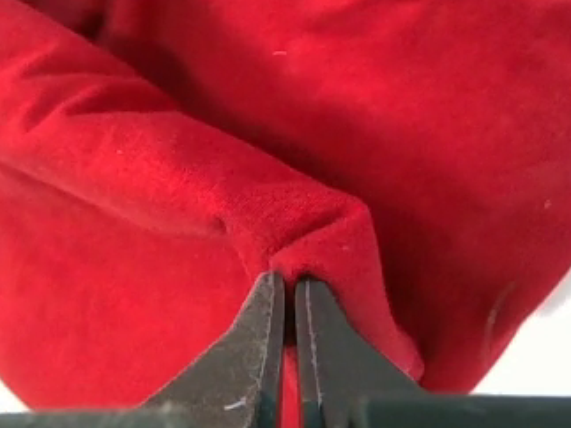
### I'm wondering how far the spot at pixel (145,206) is from the spot at pixel (60,354). Use inches.
4.4 inches

### Quick sanity check: the spot at pixel (527,107) more than 3 inches out from the camera? (Y/N)
Y

### How far back from the lens is the spot at pixel (145,206)? Use inches.
6.9 inches

### How far does the spot at pixel (122,101) sit from the spot at pixel (494,389)? Use inches.
5.4 inches

### Tell me the distance between the camera and the spot at pixel (60,354). Use inches.
10.3 inches

### Between the spot at pixel (266,361) and the spot at pixel (494,389), what's closest to the camera?
the spot at pixel (266,361)

